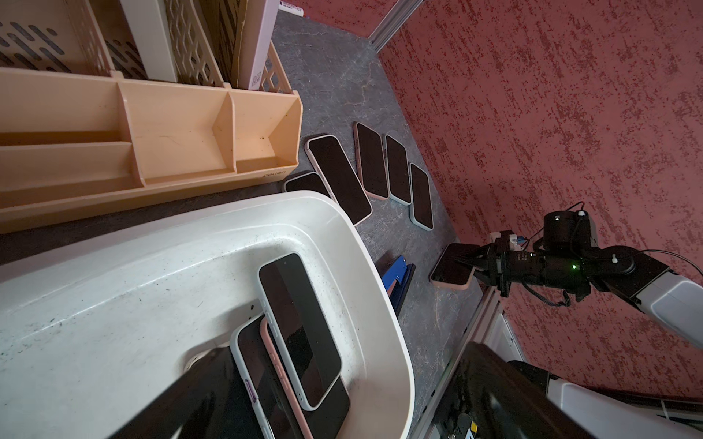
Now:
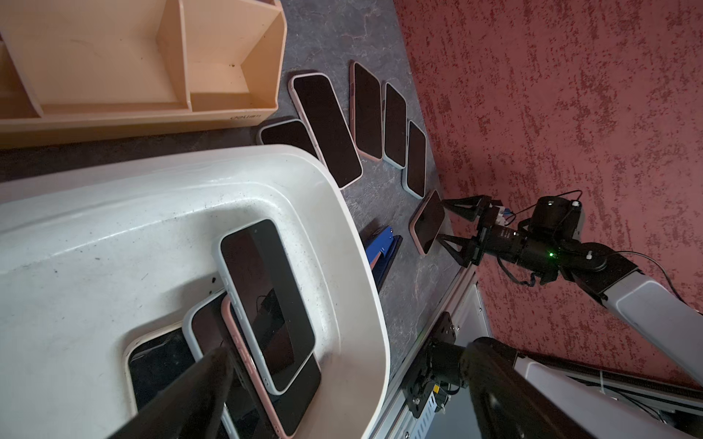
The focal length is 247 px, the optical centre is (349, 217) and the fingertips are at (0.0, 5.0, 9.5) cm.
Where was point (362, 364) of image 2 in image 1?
[387, 386]
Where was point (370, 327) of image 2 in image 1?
[391, 346]
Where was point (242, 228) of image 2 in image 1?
[274, 260]
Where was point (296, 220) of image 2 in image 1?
[317, 254]
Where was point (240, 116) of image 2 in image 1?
[270, 173]
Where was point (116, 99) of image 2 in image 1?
[188, 170]
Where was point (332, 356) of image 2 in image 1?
[359, 382]
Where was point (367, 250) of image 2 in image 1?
[382, 277]
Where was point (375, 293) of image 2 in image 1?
[393, 314]
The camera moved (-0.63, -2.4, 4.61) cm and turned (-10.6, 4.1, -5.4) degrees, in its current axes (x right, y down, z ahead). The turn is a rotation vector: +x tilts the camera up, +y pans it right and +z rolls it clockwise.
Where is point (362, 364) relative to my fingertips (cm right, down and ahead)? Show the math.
In image 1: (387, 386)
Lens distortion: small
Corrected for the turn = (387, 386) rotated by (10.6, -4.1, 5.4) degrees = (354, 327)
Shift in y = 327 − 364 = -37 px
Pixels from centre = 327 − 217 = 110 px
Depth = (focal length × move down − pixels from centre × move ahead) ÷ shift = (247 × (-2.4) − 110 × 4.61) ÷ (-37) = (-592.8 − 507.1) ÷ (-37) = -1099.9 ÷ (-37) = 29.7 cm
Right of the camera ≈ 1.6 cm
Down from the camera ≈ 16.6 cm
Offset = (right, down, depth) − fingertips = (1.6, 16.6, 29.7) − (0.0, 5.0, 9.5) = (1.6, 11.6, 20.2) cm
Between the fingers? no
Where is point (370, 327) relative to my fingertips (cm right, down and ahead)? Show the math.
In image 1: (391, 346)
Lens distortion: small
Corrected for the turn = (391, 346) rotated by (10.6, -4.1, 5.4) degrees = (361, 294)
Shift in y = 294 − 327 = -33 px
Pixels from centre = 294 − 217 = 77 px
Depth = (focal length × move down − pixels from centre × move ahead) ÷ shift = (247 × (-2.4) − 77 × 4.61) ÷ (-33) = (-592.8 − 354.97) ÷ (-33) = -947.77 ÷ (-33) = 28.7 cm
Right of the camera ≈ 2.5 cm
Down from the camera ≈ 12.0 cm
Offset = (right, down, depth) − fingertips = (2.5, 12.0, 28.7) − (0.0, 5.0, 9.5) = (2.5, 7.0, 19.2) cm
Between the fingers? no
